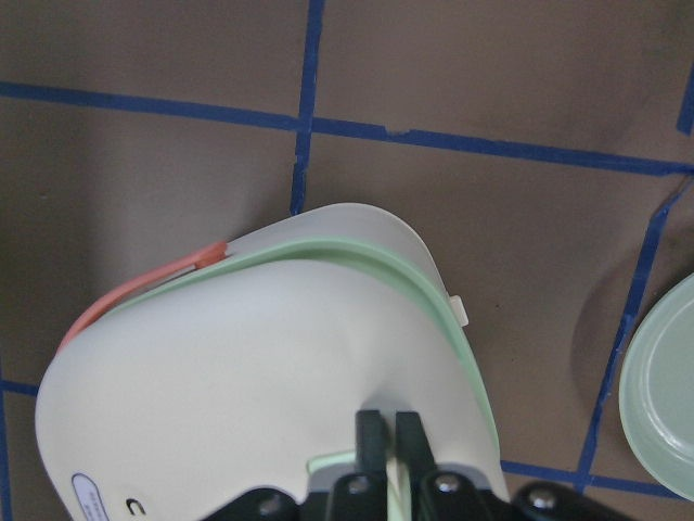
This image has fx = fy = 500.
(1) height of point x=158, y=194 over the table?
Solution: Its height is 0.0 cm.
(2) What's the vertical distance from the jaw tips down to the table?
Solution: The tips are 22.1 cm up.
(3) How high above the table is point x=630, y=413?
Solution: It's 1.7 cm up.
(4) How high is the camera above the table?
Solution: It's 36.1 cm up.
